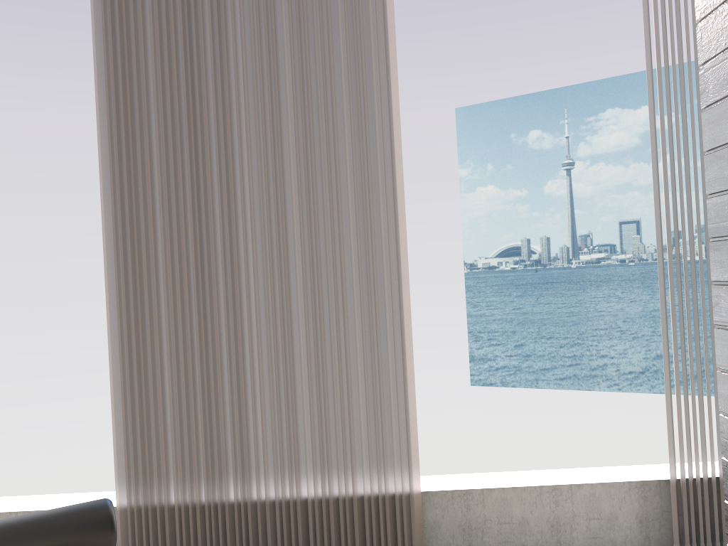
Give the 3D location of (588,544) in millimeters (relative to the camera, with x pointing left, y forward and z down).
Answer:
(-844, 2373, 1024)

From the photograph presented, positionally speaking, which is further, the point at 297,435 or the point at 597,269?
the point at 597,269

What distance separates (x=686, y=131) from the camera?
2297mm

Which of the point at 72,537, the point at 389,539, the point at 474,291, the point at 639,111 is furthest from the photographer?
the point at 474,291

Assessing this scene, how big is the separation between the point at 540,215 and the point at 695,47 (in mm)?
29904

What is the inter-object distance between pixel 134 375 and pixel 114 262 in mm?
429

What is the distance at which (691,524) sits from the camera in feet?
7.52

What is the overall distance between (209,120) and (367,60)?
625 mm

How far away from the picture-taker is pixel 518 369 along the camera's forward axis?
31.9 m

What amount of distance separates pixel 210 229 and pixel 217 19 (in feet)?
2.54

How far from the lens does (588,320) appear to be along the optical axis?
30.1 metres

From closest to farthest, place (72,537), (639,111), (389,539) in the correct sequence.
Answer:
1. (72,537)
2. (389,539)
3. (639,111)

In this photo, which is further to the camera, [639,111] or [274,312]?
[639,111]

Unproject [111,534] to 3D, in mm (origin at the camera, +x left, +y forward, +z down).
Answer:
(390, 976, 406)

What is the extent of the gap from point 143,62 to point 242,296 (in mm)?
937

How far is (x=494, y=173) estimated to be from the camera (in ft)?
106

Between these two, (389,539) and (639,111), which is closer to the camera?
(389,539)

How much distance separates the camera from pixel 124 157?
7.65 ft

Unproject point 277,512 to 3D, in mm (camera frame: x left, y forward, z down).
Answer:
(317, 2312, 880)

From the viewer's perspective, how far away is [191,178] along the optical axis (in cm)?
233

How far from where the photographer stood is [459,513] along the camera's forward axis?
238 cm

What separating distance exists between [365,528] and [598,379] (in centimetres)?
3004

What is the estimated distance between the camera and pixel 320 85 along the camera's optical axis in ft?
7.65
